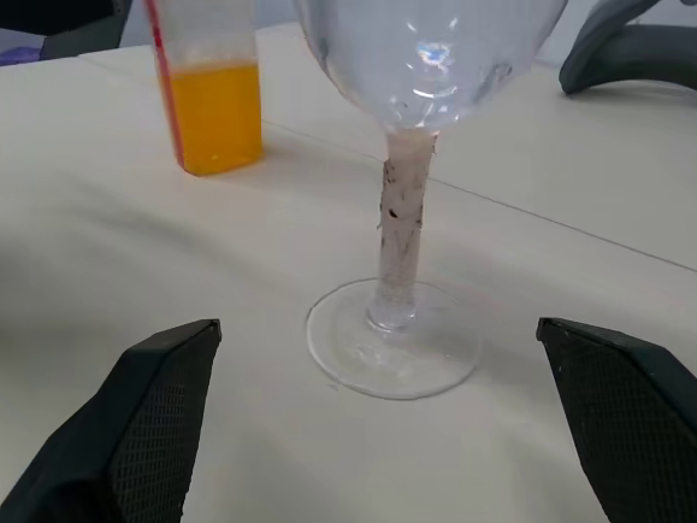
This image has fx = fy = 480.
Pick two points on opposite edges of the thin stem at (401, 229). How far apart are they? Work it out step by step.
Physical size ≈ 1.4 cm
Edges: (380, 227), (420, 232)
Size in pixels = √((420 - 380)² + (232 - 227)²) = 40 px
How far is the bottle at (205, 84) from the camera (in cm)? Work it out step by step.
Physical size ≈ 6.0 cm
Edges: (161, 88), (257, 81)
Size in pixels = √((257 - 161)² + (88 - 81)²) = 96 px
Depth = focal length × physical size / size in pixels = 480 × 6.0 / 96 = 30.0 cm
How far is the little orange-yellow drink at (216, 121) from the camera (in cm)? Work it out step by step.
Physical size ≈ 6.6 cm
Edges: (208, 64), (223, 171)
Size in pixels = √((223 - 208)² + (171 - 64)²) = 108 px
Depth = focal length × physical size / size in pixels = 480 × 6.6 / 108 = 29.3 cm
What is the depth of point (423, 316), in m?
0.194
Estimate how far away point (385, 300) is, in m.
0.189
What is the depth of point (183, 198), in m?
0.284
